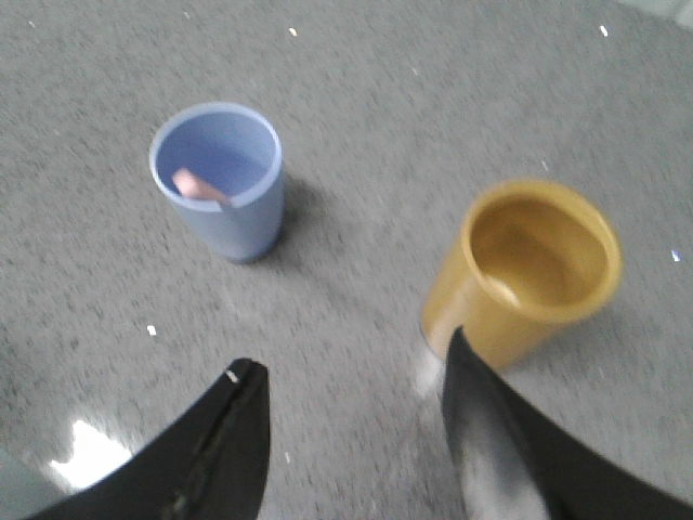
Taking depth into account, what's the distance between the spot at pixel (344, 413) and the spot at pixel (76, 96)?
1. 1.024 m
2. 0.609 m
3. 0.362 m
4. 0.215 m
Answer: 3
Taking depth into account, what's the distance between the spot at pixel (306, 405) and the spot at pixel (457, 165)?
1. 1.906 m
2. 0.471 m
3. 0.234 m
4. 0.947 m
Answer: 3
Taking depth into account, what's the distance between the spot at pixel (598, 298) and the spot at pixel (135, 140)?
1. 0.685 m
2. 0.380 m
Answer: 2
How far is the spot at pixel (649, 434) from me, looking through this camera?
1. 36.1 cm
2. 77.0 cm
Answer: 1
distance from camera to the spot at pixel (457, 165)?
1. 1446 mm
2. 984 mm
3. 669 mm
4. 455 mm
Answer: 4
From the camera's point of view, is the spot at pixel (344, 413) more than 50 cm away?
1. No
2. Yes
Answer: 1
